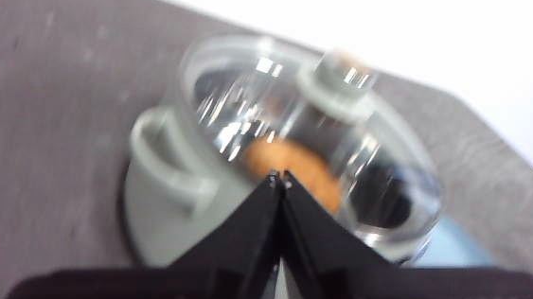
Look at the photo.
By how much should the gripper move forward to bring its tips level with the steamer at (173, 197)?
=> 5.0 inches
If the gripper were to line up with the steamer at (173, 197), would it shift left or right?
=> Left
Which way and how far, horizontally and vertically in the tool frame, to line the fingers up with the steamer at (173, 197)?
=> Left 2.8 inches; down 3.5 inches
